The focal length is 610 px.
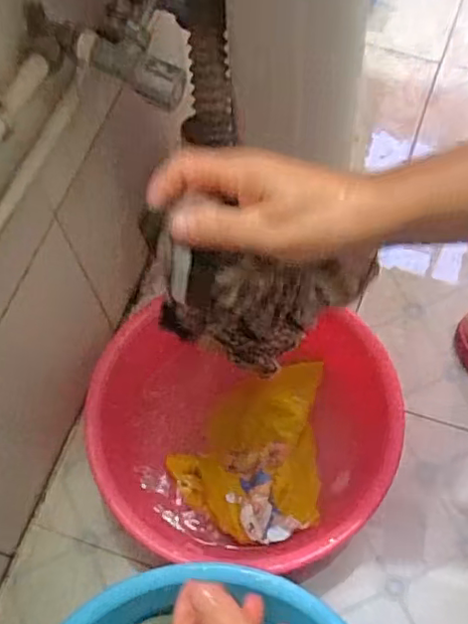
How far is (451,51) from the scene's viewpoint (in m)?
1.058

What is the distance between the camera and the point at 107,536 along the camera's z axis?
2.378 feet

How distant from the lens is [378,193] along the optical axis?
0.357 metres

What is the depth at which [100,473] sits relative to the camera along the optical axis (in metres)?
0.658

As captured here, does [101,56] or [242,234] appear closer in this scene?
[242,234]

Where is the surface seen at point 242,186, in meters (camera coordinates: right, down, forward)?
(0.006, -0.063, 0.363)

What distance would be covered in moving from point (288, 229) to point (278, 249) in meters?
0.013

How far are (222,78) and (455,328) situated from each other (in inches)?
17.50

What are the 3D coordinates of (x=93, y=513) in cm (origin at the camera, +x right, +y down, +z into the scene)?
(-17.8, 26.1, 74.0)

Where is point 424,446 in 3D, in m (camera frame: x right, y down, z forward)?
(0.248, 0.178, 0.753)

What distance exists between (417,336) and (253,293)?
1.646 ft

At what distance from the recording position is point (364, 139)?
0.979 meters

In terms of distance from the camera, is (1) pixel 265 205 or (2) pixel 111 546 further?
(2) pixel 111 546

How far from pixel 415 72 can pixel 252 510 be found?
745 mm

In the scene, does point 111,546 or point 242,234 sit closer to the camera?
point 242,234

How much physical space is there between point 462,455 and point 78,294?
534 mm

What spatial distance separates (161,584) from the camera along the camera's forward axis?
567 millimetres

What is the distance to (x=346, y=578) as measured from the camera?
67.8 cm

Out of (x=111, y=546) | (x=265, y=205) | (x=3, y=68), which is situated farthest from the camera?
(x=111, y=546)

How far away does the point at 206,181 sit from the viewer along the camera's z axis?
1.208ft

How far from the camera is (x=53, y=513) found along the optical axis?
73.6cm

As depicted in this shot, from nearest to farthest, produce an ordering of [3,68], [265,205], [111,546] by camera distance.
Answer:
[265,205] → [3,68] → [111,546]

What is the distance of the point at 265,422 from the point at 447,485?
0.245 meters
